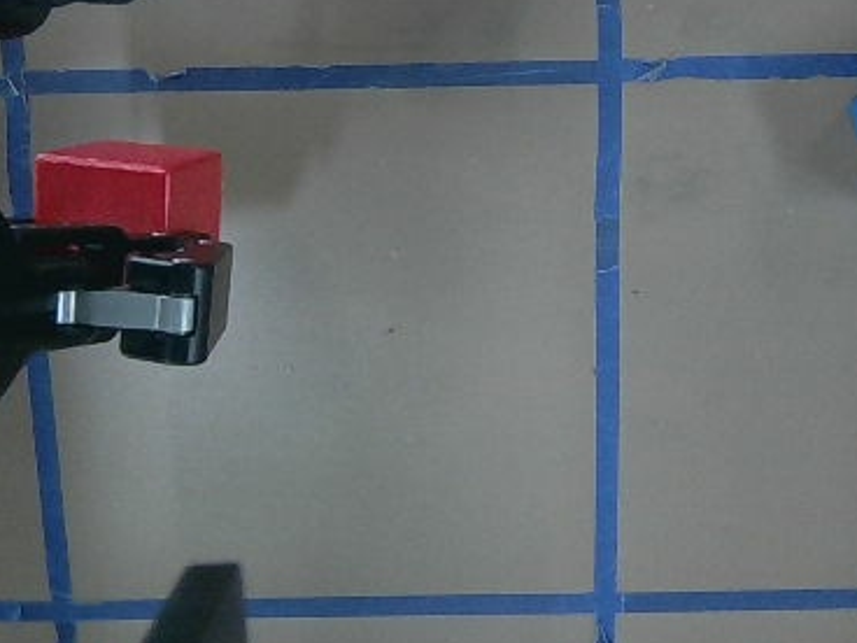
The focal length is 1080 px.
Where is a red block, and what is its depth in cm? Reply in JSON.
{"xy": [143, 189], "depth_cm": 34.5}
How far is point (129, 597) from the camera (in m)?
0.485
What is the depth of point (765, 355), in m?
0.465
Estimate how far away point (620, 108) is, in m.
0.446
